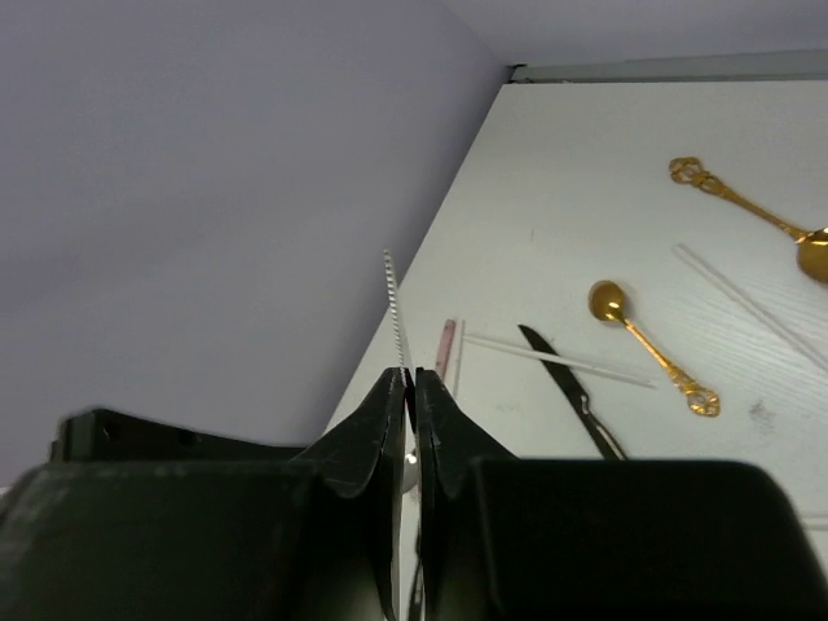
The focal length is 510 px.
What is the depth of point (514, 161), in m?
0.645
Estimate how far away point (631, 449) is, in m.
0.415
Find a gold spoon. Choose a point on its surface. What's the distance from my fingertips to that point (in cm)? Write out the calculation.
Where the fingertips would meet: at (409, 379), depth ≈ 14.9 cm
Gold spoon: at (608, 298), depth ≈ 47.0 cm
Forward = object depth - fingertip depth = 47.0 - 14.9 = 32.1 cm
Right of the fingertips ≈ 18.4 cm
Down from the fingertips ≈ -3.0 cm
Distance = √(forward² + right² + down²) = √(32.1² + 18.4² + (-3.0)²) = 37.1 cm
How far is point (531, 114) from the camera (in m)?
0.650
